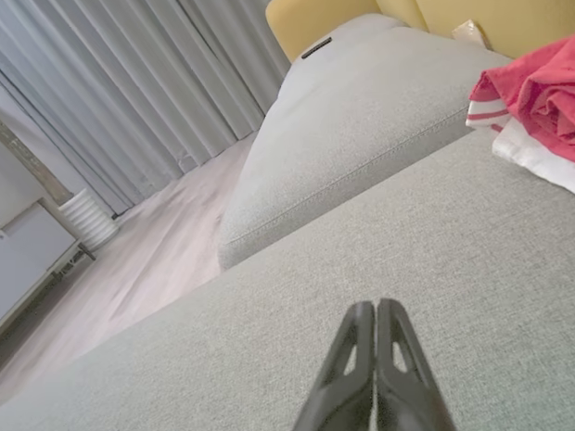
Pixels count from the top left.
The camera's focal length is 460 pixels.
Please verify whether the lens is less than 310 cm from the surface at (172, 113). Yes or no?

No

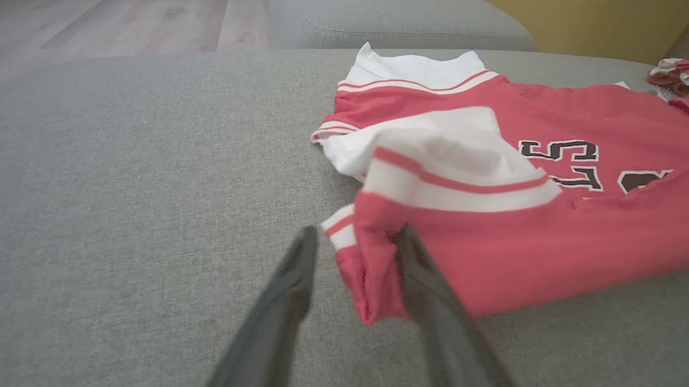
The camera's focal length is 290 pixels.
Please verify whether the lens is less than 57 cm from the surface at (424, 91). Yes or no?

Yes

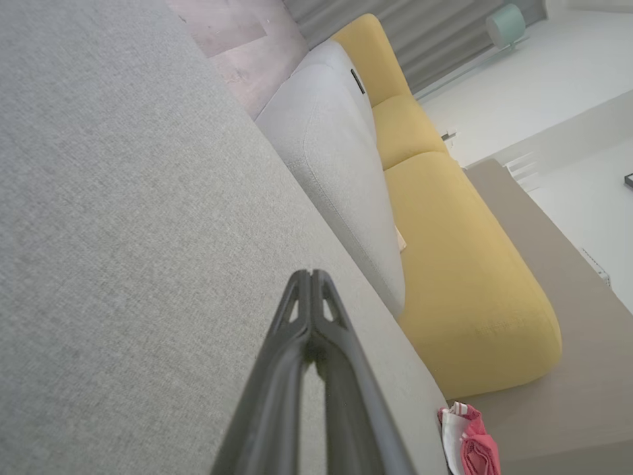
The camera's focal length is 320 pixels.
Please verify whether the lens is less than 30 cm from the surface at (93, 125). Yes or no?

Yes

